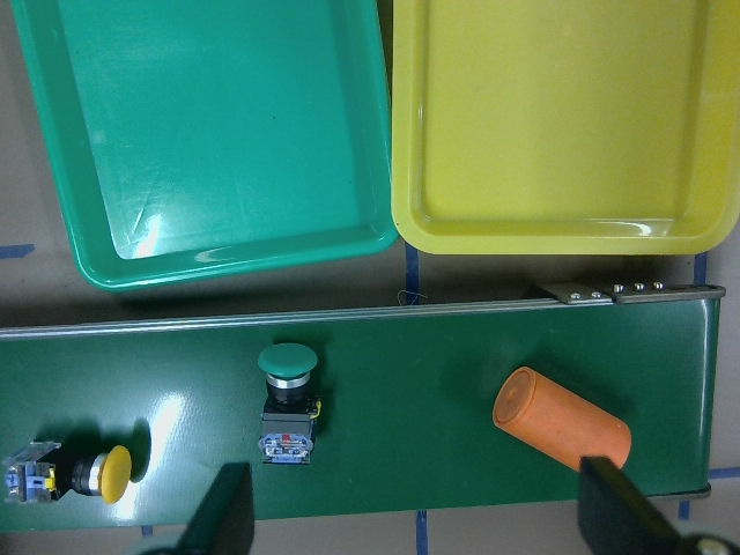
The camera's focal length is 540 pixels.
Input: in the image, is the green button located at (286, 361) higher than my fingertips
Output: yes
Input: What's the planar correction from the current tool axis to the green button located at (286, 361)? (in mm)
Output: left 70 mm and down 21 mm
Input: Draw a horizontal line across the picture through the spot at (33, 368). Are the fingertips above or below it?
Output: below
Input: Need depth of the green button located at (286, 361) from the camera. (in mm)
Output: ~361 mm
